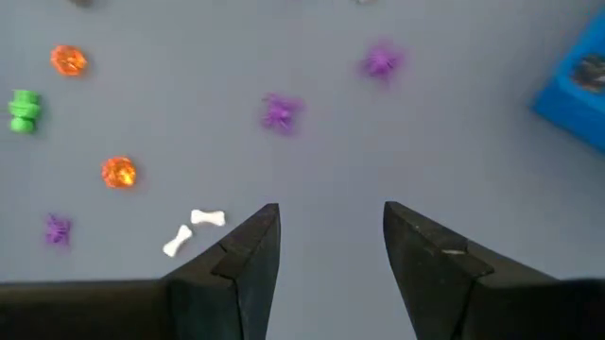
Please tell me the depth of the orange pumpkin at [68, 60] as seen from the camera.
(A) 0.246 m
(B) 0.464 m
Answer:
A
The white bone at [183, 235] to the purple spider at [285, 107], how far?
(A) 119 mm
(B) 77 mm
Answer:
A
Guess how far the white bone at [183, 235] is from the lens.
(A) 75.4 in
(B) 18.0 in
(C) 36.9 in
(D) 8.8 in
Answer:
D
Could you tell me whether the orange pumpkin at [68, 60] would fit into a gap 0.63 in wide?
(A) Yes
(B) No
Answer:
B
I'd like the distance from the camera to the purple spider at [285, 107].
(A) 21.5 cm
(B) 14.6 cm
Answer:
A
